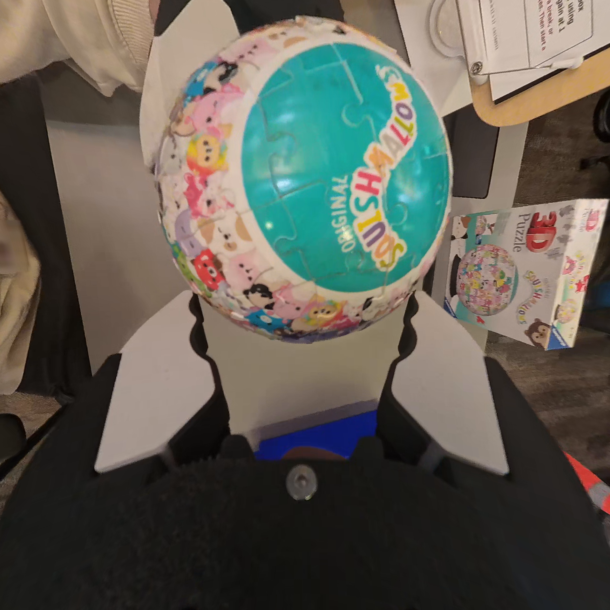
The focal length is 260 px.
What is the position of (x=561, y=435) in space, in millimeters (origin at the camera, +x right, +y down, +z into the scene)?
(1785, 910, 1781)

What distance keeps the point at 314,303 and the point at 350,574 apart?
0.207 ft

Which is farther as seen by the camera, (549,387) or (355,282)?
(549,387)

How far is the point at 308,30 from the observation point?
0.250 feet

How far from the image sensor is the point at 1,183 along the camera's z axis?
375mm

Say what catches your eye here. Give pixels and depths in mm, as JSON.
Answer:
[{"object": "clipboard", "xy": [517, 99], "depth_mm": 303}, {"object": "ball", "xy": [304, 185], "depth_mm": 71}]

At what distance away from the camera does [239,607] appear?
0.036m

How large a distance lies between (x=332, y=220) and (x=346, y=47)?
51mm

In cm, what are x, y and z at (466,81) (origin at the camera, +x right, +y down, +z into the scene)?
(26.9, -37.3, 42.7)

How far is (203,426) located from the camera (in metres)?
0.067

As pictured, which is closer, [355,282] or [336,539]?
[336,539]

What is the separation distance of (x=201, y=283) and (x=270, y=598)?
0.081 m

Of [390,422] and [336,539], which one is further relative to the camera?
[390,422]

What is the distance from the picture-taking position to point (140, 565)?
40 millimetres

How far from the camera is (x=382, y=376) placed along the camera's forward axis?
53.0 cm

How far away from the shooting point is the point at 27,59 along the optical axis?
0.249 metres

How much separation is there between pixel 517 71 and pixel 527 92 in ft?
0.086

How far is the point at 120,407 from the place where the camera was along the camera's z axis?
6.7 cm
